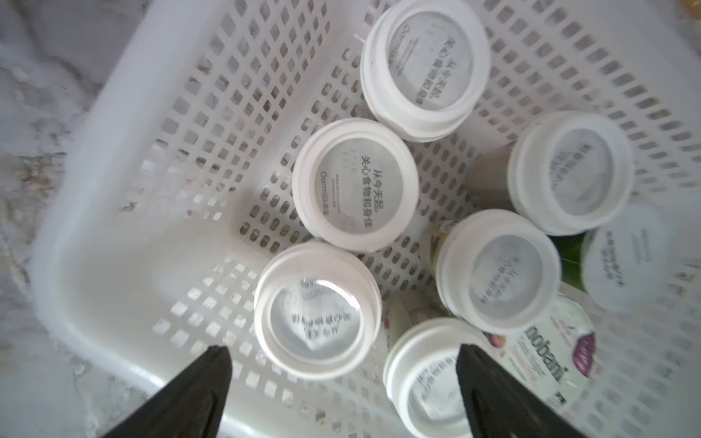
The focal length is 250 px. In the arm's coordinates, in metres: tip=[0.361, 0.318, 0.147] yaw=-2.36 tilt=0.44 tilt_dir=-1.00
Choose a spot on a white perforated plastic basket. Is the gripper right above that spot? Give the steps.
White perforated plastic basket: at (76, 198)
Where the gripper would land: (340, 316)
Offset right in the image ≈ -0.107 m
Offset up in the image ≈ 0.057 m
Image right, in the arm's axes = (cos(yaw), sin(yaw)) = (cos(-2.36), sin(-2.36)) = (-0.710, -0.704)
Image up, in the arm's axes = (-sin(yaw), cos(yaw)) = (0.704, -0.710)
Move = offset right × image right + offset up × image up = -0.107 × (-0.710, -0.704) + 0.057 × (0.704, -0.710) = (0.116, 0.035) m
Goal = tip + move = (0.361, 0.318) + (0.116, 0.035) = (0.477, 0.353) m
Distance to move = √(0.116² + 0.035²) = 0.121 m
Lined up (within 0.02 m)? 0.121 ≥ 0.02, so no
